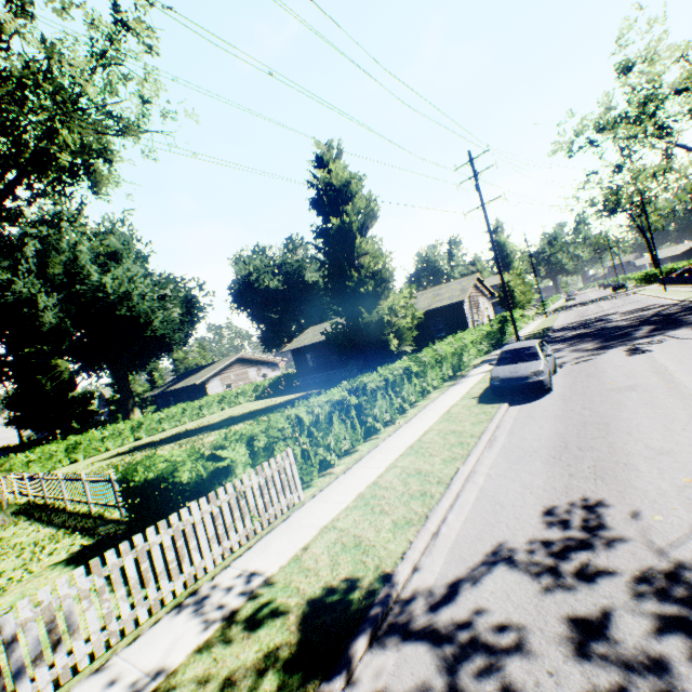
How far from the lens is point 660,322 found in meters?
19.9

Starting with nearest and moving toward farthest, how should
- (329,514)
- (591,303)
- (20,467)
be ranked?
(329,514) < (20,467) < (591,303)

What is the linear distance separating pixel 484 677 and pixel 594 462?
485 centimetres

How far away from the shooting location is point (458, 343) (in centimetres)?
2102

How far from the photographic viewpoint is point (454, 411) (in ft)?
40.3

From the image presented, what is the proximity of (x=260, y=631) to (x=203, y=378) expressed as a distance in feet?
124

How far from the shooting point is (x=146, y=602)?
5363 mm

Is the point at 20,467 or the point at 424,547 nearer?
the point at 424,547

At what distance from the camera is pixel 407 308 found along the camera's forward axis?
31.0 meters

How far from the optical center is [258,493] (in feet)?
24.1

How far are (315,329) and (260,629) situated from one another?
3831 centimetres

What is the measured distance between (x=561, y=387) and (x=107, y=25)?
2078cm

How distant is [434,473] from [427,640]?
4.06 metres

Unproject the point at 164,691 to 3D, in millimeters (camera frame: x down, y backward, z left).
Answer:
(3883, -3889, 2035)

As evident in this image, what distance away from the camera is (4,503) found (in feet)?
44.5

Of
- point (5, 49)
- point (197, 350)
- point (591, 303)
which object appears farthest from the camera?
point (197, 350)

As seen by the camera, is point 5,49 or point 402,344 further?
point 402,344

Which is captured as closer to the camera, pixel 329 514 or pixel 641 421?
pixel 329 514

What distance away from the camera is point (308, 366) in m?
38.9

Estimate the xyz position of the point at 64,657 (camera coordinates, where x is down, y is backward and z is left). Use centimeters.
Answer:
(405, -450, 366)

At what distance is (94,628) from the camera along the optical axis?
15.7 feet

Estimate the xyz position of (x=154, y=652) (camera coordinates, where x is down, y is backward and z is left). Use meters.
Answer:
(4.01, -4.53, 2.51)

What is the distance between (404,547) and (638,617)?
2.78 m
